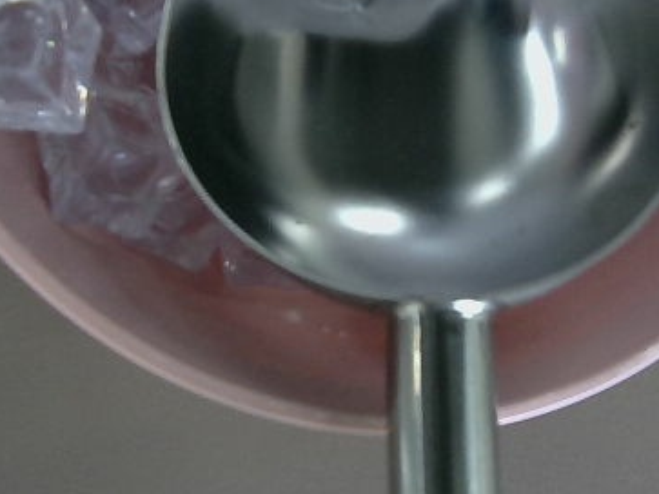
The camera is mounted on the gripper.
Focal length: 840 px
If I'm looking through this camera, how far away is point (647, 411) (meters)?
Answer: approx. 0.262 meters
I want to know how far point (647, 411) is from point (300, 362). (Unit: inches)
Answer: approx. 5.6 inches
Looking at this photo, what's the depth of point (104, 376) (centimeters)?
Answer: approx. 23.7 centimeters
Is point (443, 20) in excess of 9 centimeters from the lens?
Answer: yes
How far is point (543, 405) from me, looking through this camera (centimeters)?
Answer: approx. 17.1 centimeters
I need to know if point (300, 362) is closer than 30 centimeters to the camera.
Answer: yes
